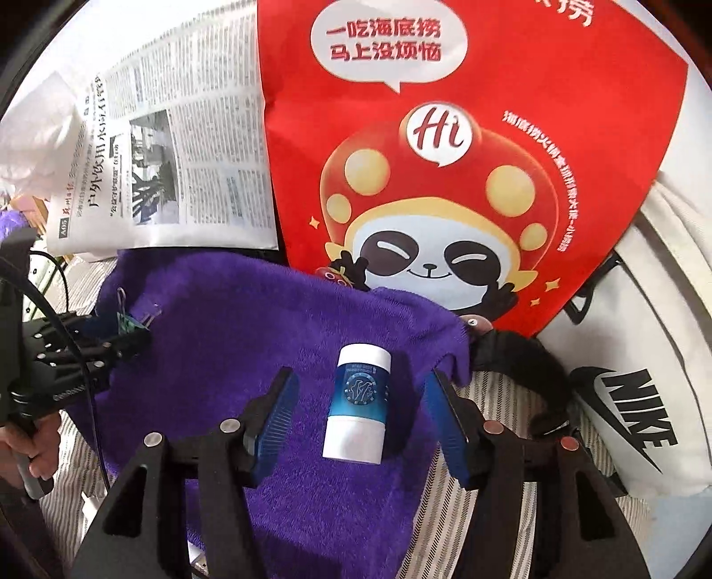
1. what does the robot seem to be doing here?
it looks like it's lining up to pick up the white bottle with the blue label.
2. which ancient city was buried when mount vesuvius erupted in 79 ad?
pompeii
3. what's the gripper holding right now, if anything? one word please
nothing
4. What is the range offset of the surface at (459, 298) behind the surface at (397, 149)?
2.5 inches.
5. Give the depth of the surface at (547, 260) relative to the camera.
5.6 inches.
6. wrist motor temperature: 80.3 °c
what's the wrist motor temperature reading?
the wrist motor is reading 80.3 °c.
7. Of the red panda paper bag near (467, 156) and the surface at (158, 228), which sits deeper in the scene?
The surface at (158, 228).
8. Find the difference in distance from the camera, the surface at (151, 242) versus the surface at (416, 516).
3.1 inches.
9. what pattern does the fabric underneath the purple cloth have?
it has thin dark stripes on a light background.
